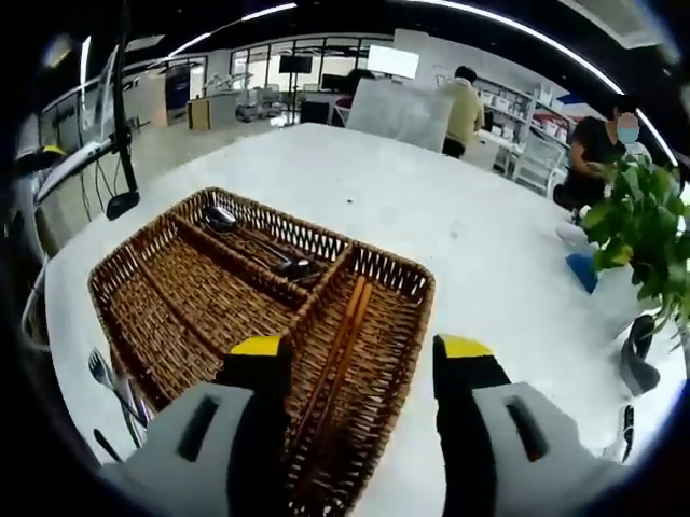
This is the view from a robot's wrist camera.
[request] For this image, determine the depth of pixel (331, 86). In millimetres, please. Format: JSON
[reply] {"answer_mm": 3814}
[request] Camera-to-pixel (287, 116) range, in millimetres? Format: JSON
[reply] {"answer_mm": 4376}
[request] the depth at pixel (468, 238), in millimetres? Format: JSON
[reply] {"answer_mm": 397}
